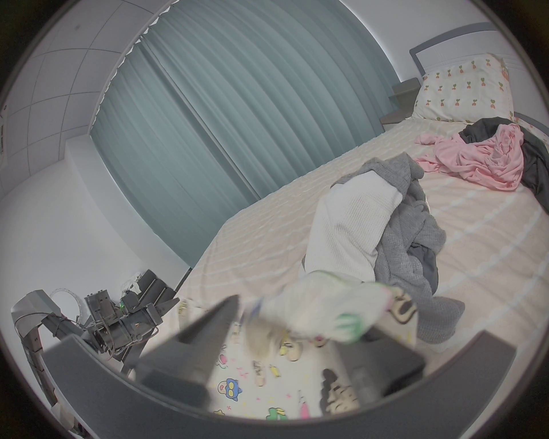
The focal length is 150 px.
Measure pixel column 146, row 287 to pixel column 282, row 140, straight line. Measure in millimeters. Digits only. 2306
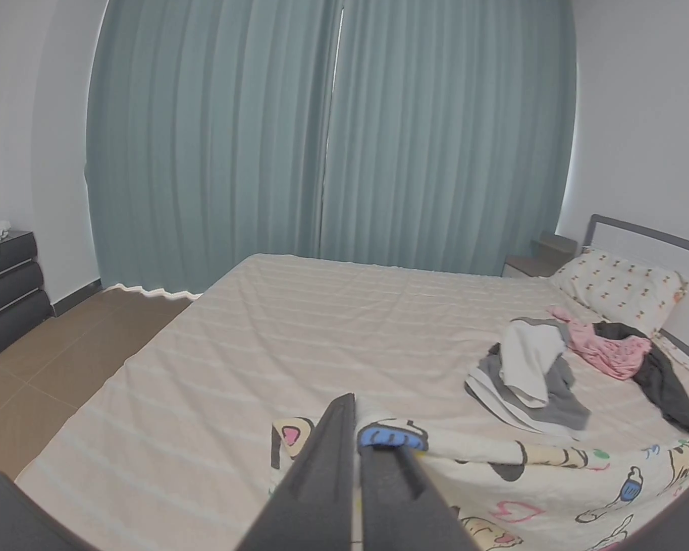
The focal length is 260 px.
Measure pixel column 251, row 456 to pixel column 475, row 140, straight line. Measure in millimeters. Digits only. 1722
